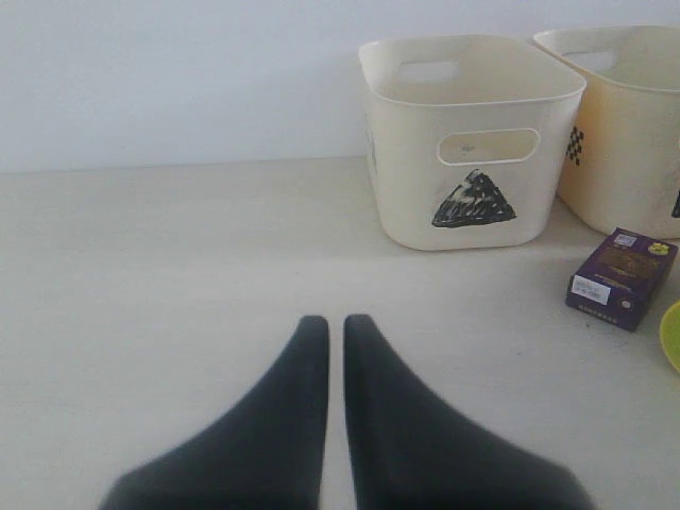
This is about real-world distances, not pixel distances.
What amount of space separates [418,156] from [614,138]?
0.167 m

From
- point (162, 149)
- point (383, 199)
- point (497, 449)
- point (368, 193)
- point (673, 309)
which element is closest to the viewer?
point (497, 449)

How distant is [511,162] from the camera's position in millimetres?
425

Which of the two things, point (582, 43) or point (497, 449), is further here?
point (582, 43)

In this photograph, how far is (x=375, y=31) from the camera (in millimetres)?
603

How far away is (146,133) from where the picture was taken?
0.660 metres

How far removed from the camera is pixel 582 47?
0.614m

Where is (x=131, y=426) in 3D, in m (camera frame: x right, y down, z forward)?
(-0.129, 0.122, 0.330)

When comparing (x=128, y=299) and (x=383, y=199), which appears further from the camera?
(x=383, y=199)

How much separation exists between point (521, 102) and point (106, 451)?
1.209 ft

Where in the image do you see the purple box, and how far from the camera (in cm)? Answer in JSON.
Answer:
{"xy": [622, 276], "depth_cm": 38.4}

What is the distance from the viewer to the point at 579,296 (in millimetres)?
394

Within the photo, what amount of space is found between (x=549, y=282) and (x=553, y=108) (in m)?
0.140

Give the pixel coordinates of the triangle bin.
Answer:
(468,139)

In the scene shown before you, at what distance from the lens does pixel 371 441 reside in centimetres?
6.4

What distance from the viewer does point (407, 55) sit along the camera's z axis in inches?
23.84

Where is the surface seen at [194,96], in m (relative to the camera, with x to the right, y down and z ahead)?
(-0.173, -0.164, 0.636)

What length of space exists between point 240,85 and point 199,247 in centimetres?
22.6

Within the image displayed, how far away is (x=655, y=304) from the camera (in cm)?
40.5
